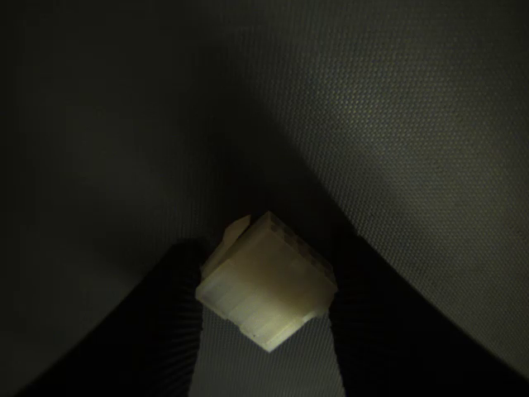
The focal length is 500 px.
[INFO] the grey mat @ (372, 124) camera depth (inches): 4.6
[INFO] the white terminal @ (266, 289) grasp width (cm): 2.8
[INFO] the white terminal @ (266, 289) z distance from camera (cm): 11.7
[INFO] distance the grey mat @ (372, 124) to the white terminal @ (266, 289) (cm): 4.6
